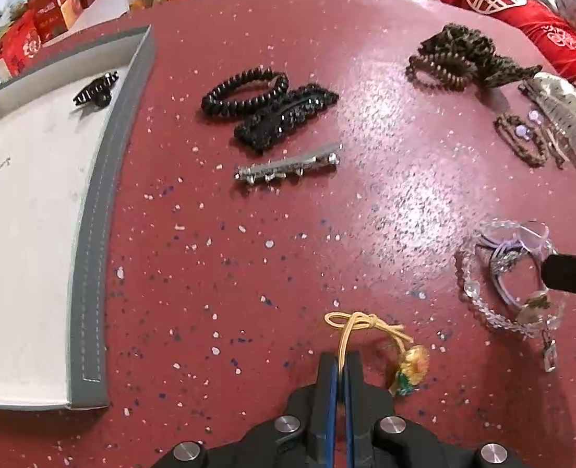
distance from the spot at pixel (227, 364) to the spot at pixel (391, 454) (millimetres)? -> 96
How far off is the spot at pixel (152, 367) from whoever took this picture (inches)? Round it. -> 5
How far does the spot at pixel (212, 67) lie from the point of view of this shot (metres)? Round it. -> 0.24
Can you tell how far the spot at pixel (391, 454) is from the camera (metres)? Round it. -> 0.06
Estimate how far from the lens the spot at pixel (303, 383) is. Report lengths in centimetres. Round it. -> 14
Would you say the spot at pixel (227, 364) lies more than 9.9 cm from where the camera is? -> Yes
